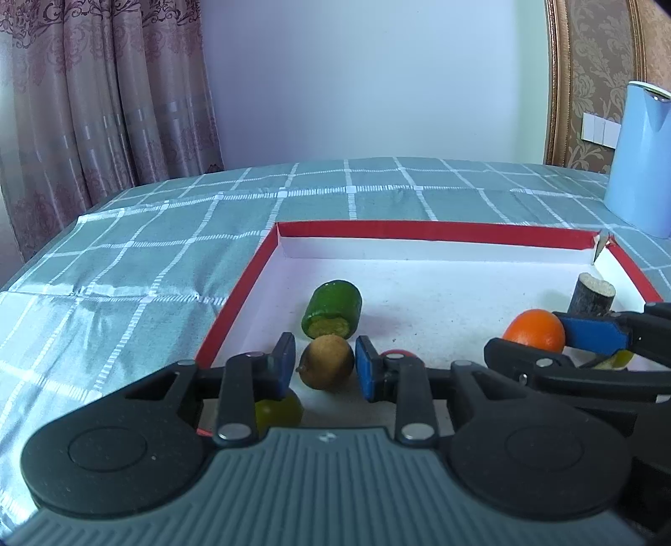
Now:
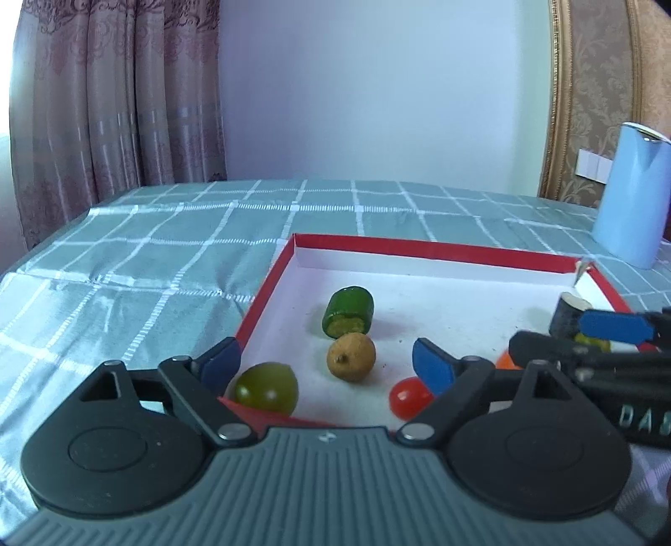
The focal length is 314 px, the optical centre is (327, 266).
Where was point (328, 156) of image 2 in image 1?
[325, 136]
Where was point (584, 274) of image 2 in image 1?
[603, 249]
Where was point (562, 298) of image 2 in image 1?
[581, 281]
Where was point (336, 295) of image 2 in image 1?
[317, 292]
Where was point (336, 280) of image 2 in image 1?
[325, 270]
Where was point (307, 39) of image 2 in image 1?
[291, 20]
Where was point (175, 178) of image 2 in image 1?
[170, 173]
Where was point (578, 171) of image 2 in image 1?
[583, 136]
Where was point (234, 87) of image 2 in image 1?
[222, 76]
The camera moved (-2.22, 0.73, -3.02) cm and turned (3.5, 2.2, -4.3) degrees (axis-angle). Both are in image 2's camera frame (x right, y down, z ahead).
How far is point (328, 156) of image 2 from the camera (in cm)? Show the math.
Match in image 1: (325, 136)
Lens distortion: too large to triangulate
Estimated depth ≈ 110.6 cm
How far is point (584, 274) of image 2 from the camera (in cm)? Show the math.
Match in image 1: (603, 249)
Lens distortion: too large to triangulate
Estimated depth ≈ 25.8 cm
